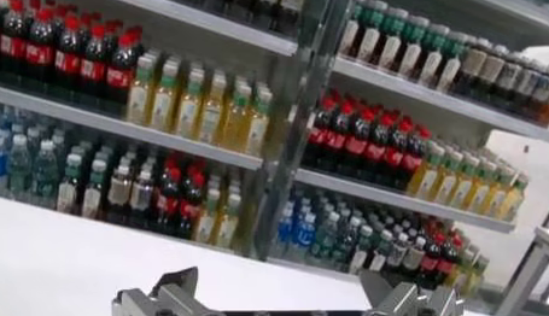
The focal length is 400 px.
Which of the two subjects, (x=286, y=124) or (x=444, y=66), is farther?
(x=444, y=66)

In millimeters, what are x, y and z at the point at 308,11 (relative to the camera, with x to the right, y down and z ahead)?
(94, -410, 1146)

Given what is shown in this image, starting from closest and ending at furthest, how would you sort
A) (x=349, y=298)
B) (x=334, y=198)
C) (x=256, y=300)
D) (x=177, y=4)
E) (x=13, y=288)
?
(x=13, y=288) → (x=256, y=300) → (x=349, y=298) → (x=177, y=4) → (x=334, y=198)

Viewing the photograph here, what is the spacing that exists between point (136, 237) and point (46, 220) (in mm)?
107

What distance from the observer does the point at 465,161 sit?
4.590 ft

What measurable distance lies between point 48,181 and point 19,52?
0.370 meters

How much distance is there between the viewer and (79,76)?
3.627 feet

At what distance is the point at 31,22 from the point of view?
1.056 meters

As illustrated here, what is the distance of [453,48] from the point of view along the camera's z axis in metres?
1.305

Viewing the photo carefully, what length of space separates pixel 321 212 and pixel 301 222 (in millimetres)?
99

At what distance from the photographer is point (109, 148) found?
129.5 cm

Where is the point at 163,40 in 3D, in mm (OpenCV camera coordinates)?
(-380, -399, 1363)

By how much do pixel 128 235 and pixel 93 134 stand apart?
3.215ft

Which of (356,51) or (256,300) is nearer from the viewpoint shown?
(256,300)

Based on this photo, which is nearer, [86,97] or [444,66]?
[86,97]

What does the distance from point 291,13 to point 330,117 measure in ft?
1.082

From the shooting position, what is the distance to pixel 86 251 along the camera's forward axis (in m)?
0.430

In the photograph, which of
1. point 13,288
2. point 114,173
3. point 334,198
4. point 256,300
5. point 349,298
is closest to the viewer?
point 13,288

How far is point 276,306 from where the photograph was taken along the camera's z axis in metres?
0.451

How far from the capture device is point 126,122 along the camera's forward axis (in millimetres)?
1138

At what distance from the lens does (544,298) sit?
2474 millimetres

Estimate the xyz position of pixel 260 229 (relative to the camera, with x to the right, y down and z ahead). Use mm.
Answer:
(-47, 228, 1252)

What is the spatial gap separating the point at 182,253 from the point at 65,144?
95.7cm
